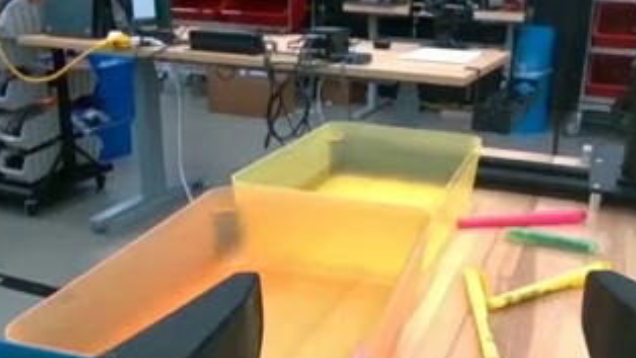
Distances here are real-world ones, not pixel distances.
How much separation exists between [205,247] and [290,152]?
0.185 m

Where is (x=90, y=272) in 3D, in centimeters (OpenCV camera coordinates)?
(-13.8, 5.7, 41.0)

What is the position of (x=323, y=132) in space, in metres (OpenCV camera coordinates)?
(0.007, -0.054, 0.774)

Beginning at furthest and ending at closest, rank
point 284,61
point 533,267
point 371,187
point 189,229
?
point 284,61 → point 371,187 → point 533,267 → point 189,229

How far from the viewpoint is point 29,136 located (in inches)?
119.73

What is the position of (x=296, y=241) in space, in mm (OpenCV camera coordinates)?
(-17, 54, 562)

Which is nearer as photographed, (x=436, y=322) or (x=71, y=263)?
(x=436, y=322)

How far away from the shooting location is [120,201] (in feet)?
10.621

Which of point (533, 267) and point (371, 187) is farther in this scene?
point (371, 187)

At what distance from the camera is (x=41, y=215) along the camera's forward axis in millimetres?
3076

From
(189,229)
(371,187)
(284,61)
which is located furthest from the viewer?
(284,61)

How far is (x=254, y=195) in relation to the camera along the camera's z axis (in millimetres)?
563

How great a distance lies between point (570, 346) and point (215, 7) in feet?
17.105

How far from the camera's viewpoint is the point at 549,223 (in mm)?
656

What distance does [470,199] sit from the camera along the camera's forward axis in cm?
73.0

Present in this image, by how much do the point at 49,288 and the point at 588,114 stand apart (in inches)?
144.33

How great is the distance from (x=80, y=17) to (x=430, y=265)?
2431mm

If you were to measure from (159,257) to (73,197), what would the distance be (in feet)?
9.811

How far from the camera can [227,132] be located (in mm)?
4275

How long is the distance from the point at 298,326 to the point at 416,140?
367 mm

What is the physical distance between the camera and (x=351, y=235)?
541 mm

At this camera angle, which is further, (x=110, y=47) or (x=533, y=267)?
(x=110, y=47)

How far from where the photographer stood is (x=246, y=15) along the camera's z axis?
5.250 m
